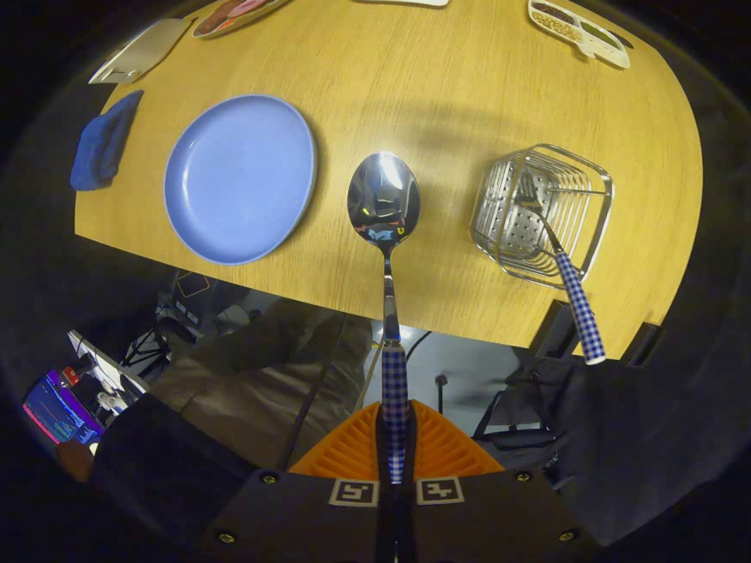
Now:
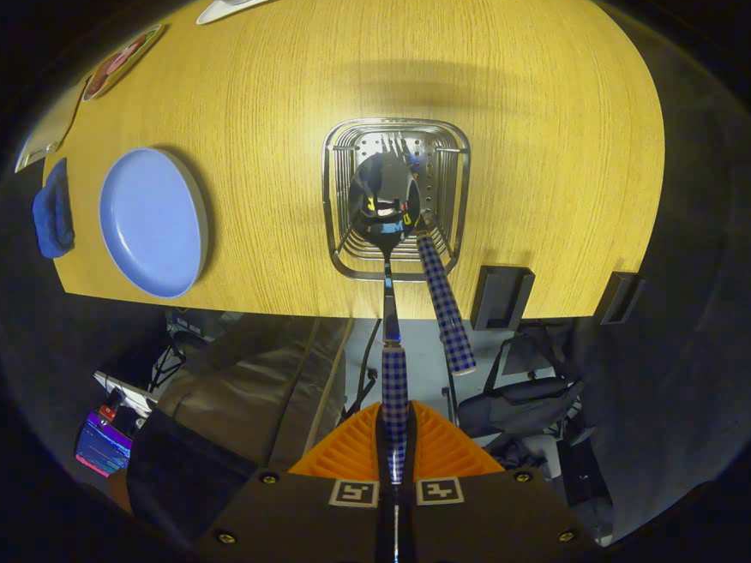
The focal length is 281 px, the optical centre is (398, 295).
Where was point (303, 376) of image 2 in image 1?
[329, 395]
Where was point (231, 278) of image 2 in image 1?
[307, 261]
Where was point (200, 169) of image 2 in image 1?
[321, 138]
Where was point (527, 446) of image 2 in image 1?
hidden
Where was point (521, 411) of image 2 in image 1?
[507, 457]
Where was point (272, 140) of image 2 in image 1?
[412, 137]
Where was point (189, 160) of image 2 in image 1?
[313, 126]
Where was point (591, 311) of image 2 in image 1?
[619, 355]
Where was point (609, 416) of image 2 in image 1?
[592, 469]
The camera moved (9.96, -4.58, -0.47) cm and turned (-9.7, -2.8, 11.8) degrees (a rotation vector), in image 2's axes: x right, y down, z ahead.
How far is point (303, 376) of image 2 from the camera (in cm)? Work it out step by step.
Match in image 1: (329, 395)
Lens distortion: too large to triangulate
Depth: about 40.5 cm
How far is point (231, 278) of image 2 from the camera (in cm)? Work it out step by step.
Match in image 1: (307, 261)
Lens distortion: too large to triangulate
Depth: about 29.2 cm
